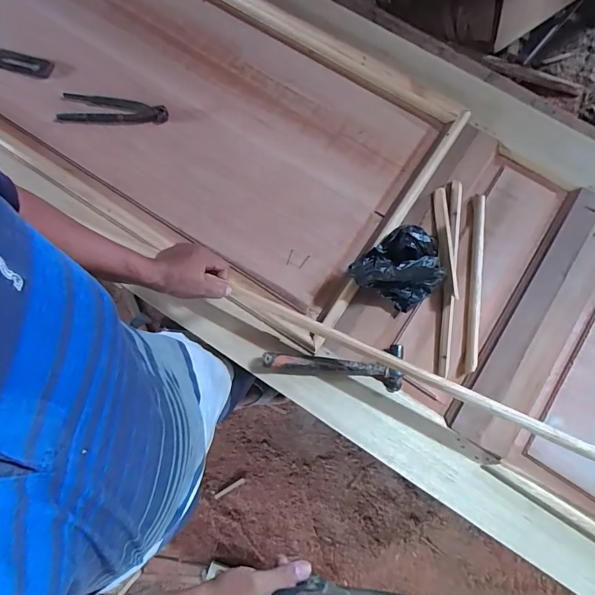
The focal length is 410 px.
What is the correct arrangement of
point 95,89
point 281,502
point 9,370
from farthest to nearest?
point 281,502
point 95,89
point 9,370

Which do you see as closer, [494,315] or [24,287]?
[24,287]

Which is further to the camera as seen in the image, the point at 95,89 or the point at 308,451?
the point at 308,451

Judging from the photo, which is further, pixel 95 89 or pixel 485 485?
pixel 95 89

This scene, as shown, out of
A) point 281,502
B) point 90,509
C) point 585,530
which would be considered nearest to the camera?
point 90,509

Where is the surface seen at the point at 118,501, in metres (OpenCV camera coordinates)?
(-0.145, 0.166, 0.330)

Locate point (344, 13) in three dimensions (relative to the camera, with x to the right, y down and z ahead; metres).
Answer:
(0.108, -0.649, 0.931)

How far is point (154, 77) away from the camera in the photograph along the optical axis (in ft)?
2.919

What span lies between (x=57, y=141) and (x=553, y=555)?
3.929 feet

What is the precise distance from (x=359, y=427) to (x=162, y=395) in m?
0.390

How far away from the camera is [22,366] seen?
250 mm

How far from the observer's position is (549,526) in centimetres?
67.0

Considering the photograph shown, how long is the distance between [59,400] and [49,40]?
1044 millimetres

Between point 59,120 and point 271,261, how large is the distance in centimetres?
55.6

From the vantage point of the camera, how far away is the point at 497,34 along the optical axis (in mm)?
1826

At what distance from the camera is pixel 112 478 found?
32.0 cm

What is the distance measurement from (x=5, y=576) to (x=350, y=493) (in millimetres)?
1381

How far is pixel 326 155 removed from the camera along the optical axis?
83.8cm

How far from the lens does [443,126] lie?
2.752 ft

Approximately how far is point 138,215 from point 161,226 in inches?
2.13

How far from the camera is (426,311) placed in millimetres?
763

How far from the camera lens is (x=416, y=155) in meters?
0.831

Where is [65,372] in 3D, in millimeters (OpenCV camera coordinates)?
(-159, 51, 279)
